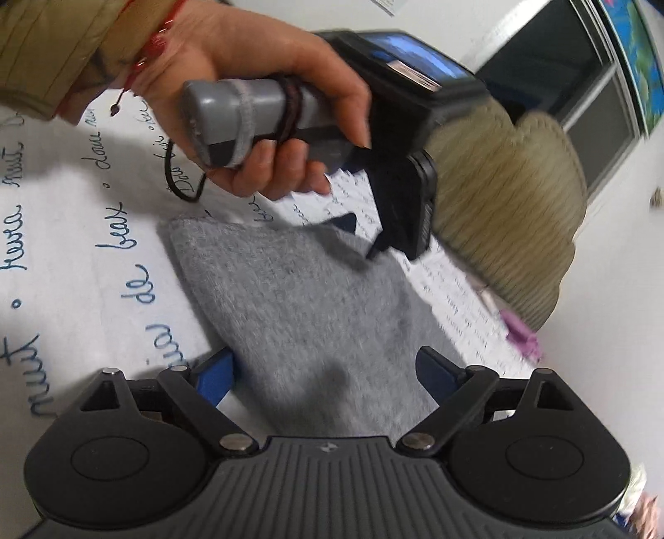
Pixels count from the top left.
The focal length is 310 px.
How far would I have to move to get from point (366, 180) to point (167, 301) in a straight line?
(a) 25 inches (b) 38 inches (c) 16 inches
a
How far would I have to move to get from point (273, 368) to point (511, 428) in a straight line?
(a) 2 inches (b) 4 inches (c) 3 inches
b
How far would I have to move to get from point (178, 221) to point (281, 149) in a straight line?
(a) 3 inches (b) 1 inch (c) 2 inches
a
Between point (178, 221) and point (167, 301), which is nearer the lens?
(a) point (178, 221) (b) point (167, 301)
b
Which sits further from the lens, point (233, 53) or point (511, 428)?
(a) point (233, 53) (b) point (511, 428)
a
